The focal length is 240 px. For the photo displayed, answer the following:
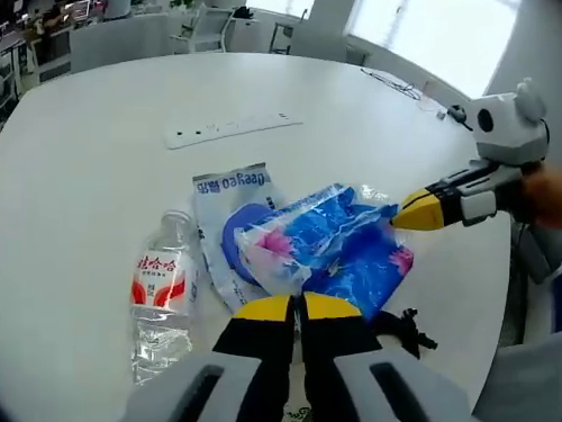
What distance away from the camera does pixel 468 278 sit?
0.29 m

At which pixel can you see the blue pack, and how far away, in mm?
(337,248), 158 mm

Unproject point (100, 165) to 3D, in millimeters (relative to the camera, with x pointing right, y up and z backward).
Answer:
(-273, 59, -275)

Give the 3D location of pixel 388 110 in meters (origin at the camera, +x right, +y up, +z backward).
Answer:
(0.390, 0.361, -0.745)

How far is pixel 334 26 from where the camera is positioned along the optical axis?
2.16 m

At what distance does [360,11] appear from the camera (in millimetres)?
1886

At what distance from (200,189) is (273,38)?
3106 millimetres

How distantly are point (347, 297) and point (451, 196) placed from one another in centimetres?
12.0

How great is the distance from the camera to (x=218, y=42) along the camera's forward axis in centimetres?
196.6

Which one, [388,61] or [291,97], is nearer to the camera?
[291,97]

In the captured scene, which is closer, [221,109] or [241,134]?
[241,134]

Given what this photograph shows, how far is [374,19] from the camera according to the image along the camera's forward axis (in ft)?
5.98

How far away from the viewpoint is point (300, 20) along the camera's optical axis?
96.02 inches

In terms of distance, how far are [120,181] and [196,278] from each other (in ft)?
0.64

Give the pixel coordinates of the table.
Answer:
[78,146]

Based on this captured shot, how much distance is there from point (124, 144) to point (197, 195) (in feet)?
0.61

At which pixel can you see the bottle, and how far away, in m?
[164, 287], 0.153 m

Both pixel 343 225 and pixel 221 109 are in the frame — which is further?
pixel 221 109

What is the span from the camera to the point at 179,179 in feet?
0.98

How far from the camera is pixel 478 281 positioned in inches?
11.32
